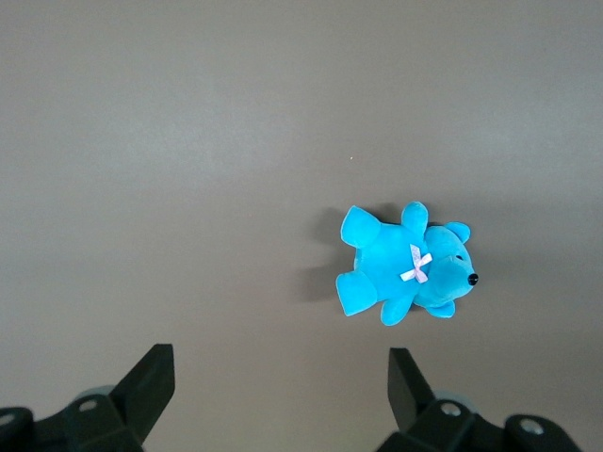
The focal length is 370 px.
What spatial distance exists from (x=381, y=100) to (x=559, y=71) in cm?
24.1

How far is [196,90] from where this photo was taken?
0.516 m

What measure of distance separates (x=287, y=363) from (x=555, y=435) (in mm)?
527

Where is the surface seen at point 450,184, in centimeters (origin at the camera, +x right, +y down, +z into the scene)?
(20.9, -6.7, 52.0)

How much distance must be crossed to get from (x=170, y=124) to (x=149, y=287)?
251 millimetres

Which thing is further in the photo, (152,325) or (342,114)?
(152,325)

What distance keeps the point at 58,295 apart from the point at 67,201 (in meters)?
0.154

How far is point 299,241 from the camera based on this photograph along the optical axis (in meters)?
0.548

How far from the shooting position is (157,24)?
1.641ft

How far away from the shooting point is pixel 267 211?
54.2 cm

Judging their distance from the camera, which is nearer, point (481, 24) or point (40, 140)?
point (481, 24)

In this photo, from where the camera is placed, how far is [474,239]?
543 mm

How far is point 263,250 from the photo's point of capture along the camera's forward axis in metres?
0.554

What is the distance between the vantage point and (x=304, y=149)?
524 mm

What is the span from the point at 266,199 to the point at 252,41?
0.217 metres

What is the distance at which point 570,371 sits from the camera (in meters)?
0.563

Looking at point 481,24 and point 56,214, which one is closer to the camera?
point 481,24

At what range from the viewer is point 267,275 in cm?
56.0

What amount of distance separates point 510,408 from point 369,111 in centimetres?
53.2

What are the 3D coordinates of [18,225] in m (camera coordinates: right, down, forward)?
(-0.441, -0.008, 0.561)

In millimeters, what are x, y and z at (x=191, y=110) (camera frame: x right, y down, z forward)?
(-161, -172, 521)
